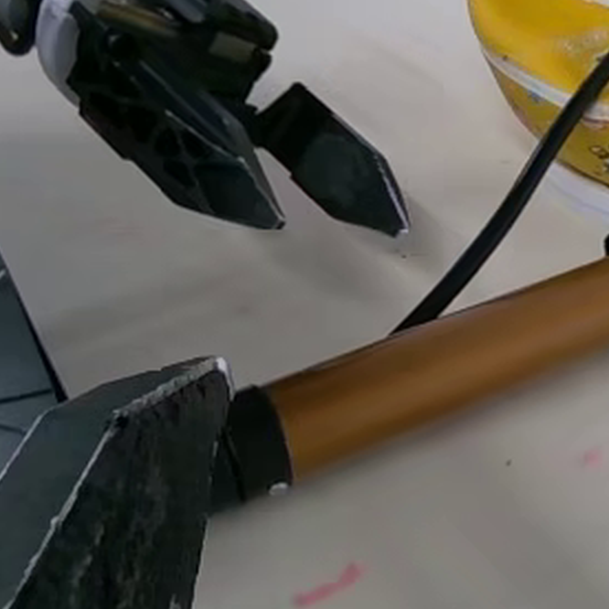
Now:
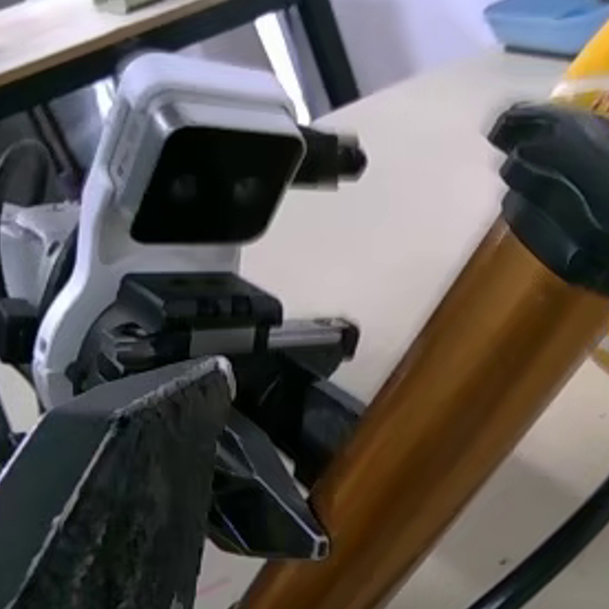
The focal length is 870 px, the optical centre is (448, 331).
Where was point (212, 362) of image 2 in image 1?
on the gripper
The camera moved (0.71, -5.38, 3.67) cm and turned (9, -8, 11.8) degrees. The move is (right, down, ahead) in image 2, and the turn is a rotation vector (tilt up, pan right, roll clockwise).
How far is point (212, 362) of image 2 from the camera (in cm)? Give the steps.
In image 1: it moves with the camera, so can't triangulate
Depth ≈ 9.9 cm
